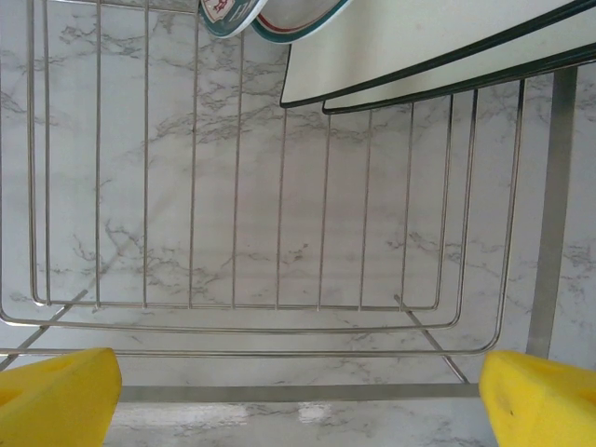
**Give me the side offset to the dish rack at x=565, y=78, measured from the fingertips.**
My estimate is 13.0 cm to the right.

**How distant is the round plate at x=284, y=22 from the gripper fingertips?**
It's 18.6 cm.

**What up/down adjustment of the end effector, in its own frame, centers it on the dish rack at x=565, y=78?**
It's 6.3 cm up in the gripper's frame.

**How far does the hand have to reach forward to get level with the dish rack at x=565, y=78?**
Approximately 12.5 cm.

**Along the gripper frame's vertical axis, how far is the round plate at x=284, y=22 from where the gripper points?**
Shift 9.0 cm up.

